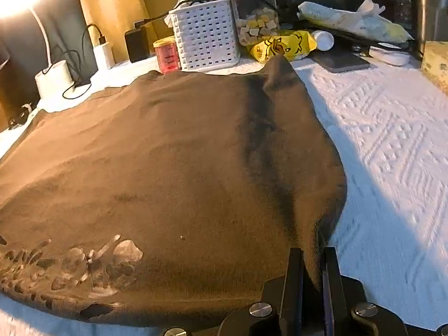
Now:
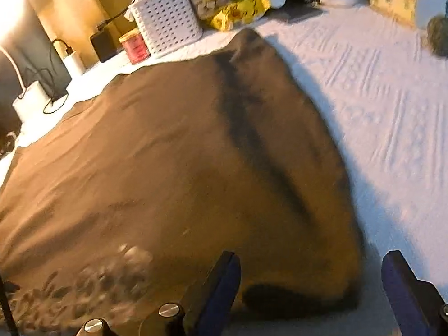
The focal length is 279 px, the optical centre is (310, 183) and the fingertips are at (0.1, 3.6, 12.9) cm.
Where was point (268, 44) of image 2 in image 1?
[299, 78]
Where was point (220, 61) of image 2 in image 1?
[252, 85]
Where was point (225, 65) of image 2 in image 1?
[256, 90]
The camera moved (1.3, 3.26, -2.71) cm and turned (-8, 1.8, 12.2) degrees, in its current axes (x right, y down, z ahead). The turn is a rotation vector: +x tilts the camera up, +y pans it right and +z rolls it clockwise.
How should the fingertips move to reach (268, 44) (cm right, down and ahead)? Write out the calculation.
In image 1: (299, 78)
Lens distortion: too large to triangulate
Depth by eye ≈ 29.9 cm
Right of the camera ≈ -5.0 cm
Down from the camera ≈ -16.4 cm
From the fingertips = (right, down, depth) − fingertips = (-5.0, -16.4, 29.9) − (0.1, 3.6, 12.9) = (-5.1, -20.0, 17.0) cm
Between the fingers? no
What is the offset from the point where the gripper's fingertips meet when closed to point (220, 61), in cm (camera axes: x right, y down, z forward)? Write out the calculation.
In image 1: (252, 85)
Lens distortion: too large to triangulate
Depth by eye ≈ 28.4 cm
Right of the camera ≈ -10.3 cm
Down from the camera ≈ -13.9 cm
From the fingertips = (right, down, depth) − fingertips = (-10.3, -13.9, 28.4) − (0.1, 3.6, 12.9) = (-10.4, -17.5, 15.5) cm
Between the fingers? no
